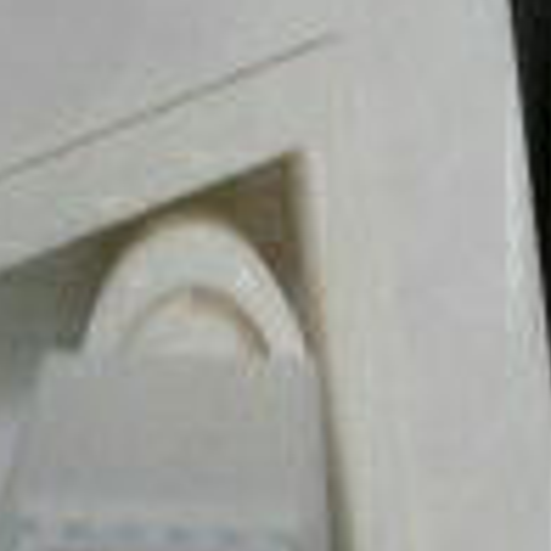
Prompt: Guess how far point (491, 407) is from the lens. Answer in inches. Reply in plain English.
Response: The camera is 4.7 inches from point (491, 407).

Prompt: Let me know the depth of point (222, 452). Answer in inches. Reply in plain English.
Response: It's roughly 3.3 inches from the lens.

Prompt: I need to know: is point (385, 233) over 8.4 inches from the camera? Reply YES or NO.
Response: NO

